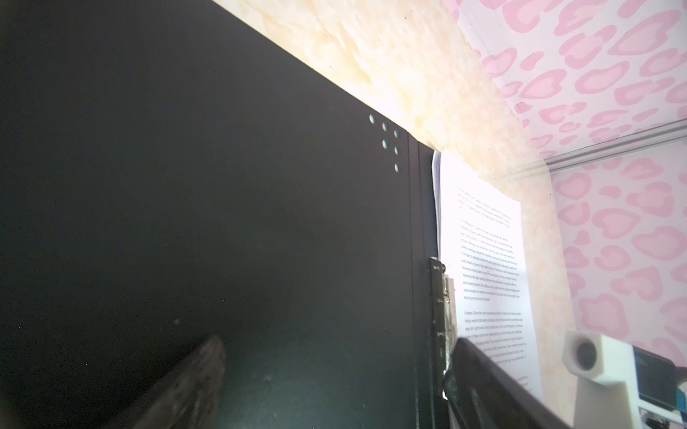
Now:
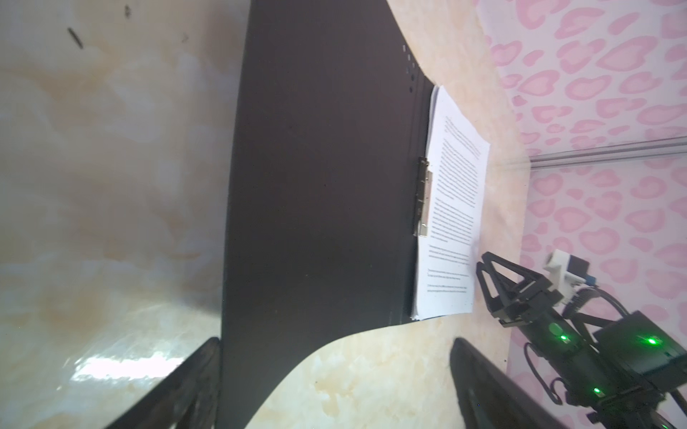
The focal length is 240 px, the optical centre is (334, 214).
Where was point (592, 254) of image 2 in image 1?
[656, 260]
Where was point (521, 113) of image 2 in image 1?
[528, 119]
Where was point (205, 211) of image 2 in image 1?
out of view
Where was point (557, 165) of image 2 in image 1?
[579, 163]
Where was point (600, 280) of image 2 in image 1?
[679, 293]
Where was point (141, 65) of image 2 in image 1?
out of view
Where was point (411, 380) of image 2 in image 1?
out of view
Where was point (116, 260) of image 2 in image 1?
out of view
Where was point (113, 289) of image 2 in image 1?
out of view
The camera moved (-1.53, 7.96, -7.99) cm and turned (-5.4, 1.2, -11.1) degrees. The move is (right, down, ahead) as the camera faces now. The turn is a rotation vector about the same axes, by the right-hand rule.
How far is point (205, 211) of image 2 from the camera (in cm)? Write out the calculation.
Match in image 1: out of view, so can't triangulate
Depth by eye ≈ 15.0 cm
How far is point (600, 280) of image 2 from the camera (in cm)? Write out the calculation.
Match in image 1: (679, 293)
Lens distortion: small
Without the rotation = (679, 293) rotated by (5.4, -1.2, 11.1) degrees = (634, 327)
Parallax in y = 327 − 280 = 47 px
Pixels from centre = 327 − 214 = 113 px
Depth = (focal length × move down − pixels from centre × move ahead) / parallax = (240 × 7.96 − 113 × (-7.99)) / 47 = (1910.4 − (-902.87)) / 47 = 2813.27 / 47 = 59.9 cm
